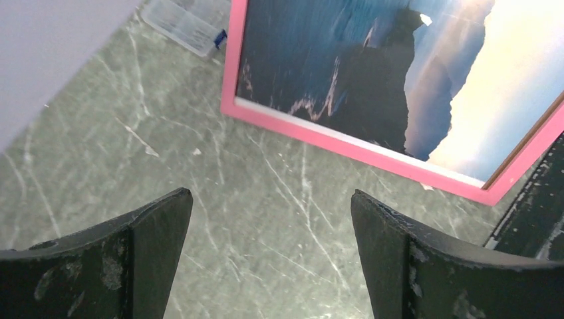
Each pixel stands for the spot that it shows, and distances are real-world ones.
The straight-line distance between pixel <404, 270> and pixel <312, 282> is 37.0 cm.
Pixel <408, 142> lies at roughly 41.6 cm from the camera.
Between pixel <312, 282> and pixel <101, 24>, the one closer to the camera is pixel <312, 282>.
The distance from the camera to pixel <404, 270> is 8.5 cm.
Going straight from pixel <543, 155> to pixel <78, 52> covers 77.6 cm.
